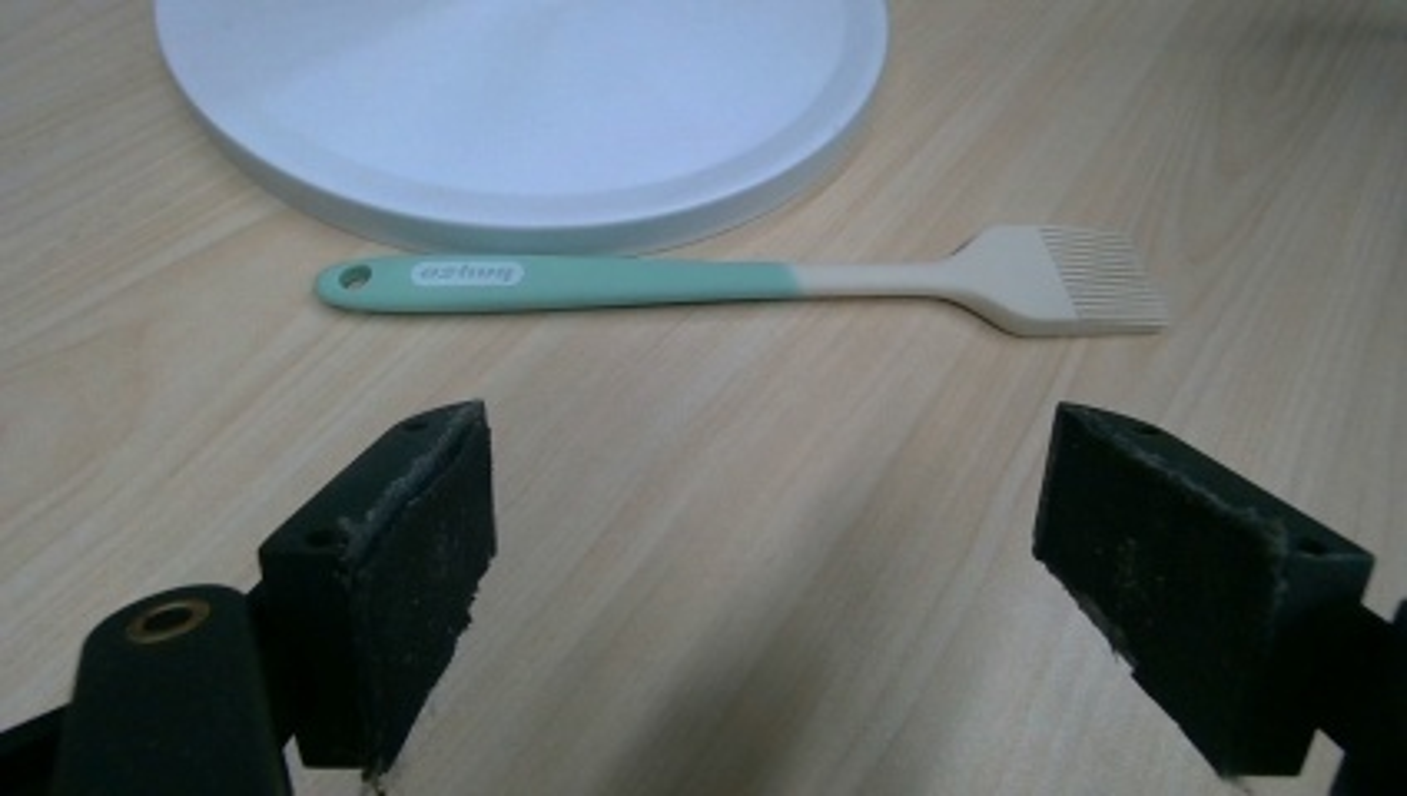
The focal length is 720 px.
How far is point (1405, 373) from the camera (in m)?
0.186
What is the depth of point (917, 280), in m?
0.176
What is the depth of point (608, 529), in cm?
14.4
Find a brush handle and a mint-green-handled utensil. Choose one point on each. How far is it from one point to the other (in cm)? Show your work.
Brush handle: at (436, 283), depth ≈ 16.0 cm
Mint-green-handled utensil: at (1053, 280), depth ≈ 17.8 cm
Gap across the image ≈ 14.6 cm
Depth gap = 17.8 - 16.0 = 1.8 cm
Distance = sqrt(gap across the image^2 + depth gap^2) = sqrt(14.6^2 + 1.8^2) = 14.7 cm
